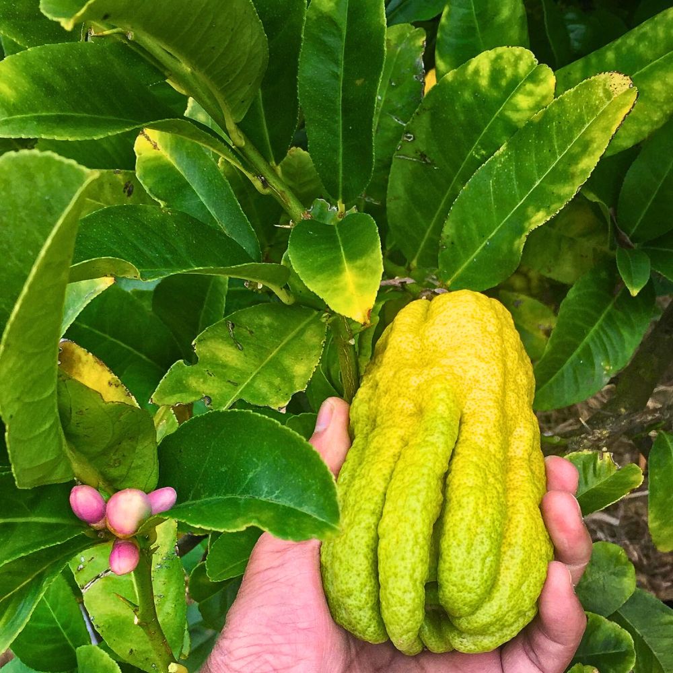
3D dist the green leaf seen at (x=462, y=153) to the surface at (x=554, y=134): 6 cm.
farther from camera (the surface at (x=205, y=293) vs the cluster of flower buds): The surface at (x=205, y=293).
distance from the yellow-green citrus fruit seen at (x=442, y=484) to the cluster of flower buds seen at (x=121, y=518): 13 cm.
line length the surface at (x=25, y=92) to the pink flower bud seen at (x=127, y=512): 16 cm.
